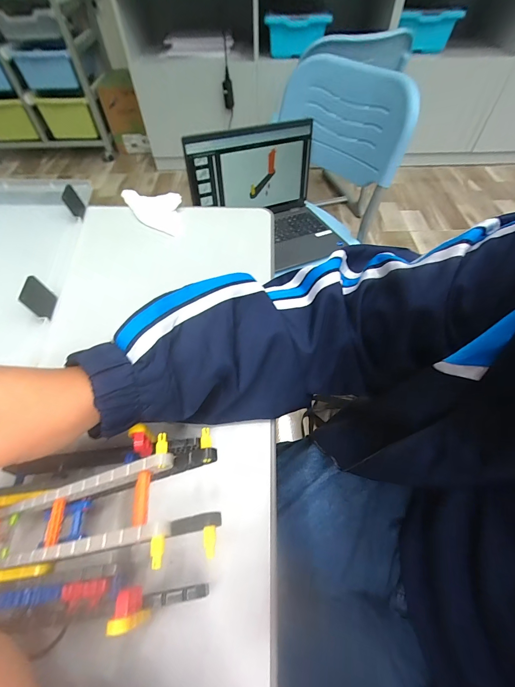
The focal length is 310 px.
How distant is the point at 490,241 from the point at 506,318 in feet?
0.207

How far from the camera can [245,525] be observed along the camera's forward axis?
24.1 cm

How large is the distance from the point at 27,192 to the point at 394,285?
1.879ft

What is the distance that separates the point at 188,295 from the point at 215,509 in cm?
17.0

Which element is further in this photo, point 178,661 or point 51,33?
point 51,33

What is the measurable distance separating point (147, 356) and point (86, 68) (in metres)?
2.526

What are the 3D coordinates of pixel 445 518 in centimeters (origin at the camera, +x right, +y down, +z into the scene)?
(16.4, 15.2, 26.7)

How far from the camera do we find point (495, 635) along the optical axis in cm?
21.3

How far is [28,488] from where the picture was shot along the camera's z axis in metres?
0.224

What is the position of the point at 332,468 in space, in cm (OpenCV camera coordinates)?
(9.0, 15.0, 36.7)

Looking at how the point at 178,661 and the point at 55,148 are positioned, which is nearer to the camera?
the point at 178,661

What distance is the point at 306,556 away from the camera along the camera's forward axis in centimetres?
33.9

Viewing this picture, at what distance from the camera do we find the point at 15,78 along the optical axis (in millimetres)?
1567

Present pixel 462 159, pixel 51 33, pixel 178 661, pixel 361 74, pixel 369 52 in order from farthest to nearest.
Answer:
pixel 462 159, pixel 51 33, pixel 369 52, pixel 361 74, pixel 178 661

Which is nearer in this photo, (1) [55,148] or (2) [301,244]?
(2) [301,244]

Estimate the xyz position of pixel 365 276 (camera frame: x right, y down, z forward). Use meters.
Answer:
(0.096, -0.059, 0.273)

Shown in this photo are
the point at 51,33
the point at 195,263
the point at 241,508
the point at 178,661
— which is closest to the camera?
the point at 178,661

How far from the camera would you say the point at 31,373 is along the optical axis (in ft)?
0.620

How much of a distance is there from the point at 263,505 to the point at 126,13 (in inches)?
75.87

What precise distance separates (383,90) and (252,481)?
869 mm

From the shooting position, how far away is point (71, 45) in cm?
143.7

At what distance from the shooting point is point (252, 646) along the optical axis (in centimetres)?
19.6

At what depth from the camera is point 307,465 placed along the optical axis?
393 mm
